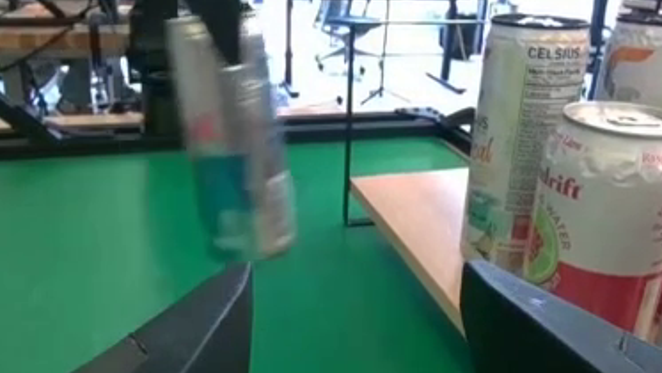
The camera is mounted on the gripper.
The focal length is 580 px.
Operator: Distance of the spot at pixel <0, 34> from the lens in feet? Answer in JSON.
Robot: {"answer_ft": 4.9}
Operator: Give me the depth of the spot at pixel <442, 38>. Give it in feet. Answer in JSON.
Robot: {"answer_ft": 11.5}
Operator: How distant is the spot at pixel <442, 38> from the spot at pixel <526, 309> in feet? Answer in JSON.
Robot: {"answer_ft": 11.8}
Operator: So is the spot at pixel <6, 283> further from the camera than 2 feet, would you say? Answer in JSON.
Robot: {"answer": false}
Operator: the depth at the spot at pixel <164, 372> in feet? Answer in JSON.
Robot: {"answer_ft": 0.2}
Operator: I want to know how far the spot at pixel <84, 22> is from the camera. Give it in feet. Answer in JSON.
Robot: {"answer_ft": 5.0}
Operator: What's the range from the camera to the spot at pixel <526, 309> in feet? Answer in JSON.
Robot: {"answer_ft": 0.3}
Operator: What's the distance from my viewpoint to the spot at pixel <430, 36> in feet? Answer in JSON.
Robot: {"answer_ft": 11.5}
